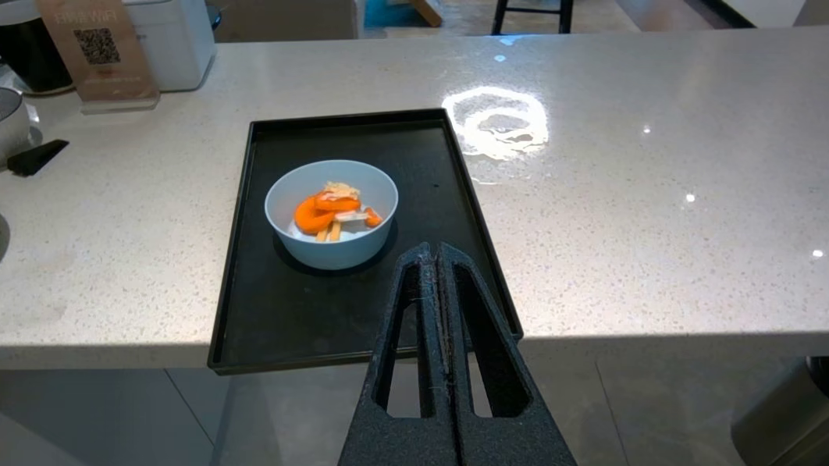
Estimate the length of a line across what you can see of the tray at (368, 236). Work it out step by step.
Physical size ≈ 25.2 cm
Opposite edges: (228, 248), (486, 227)
Size in the image = √((486 - 228)² + (248 - 227)²) = 259 px
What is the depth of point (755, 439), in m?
1.144
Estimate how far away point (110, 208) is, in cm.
54.9
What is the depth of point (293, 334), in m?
0.423
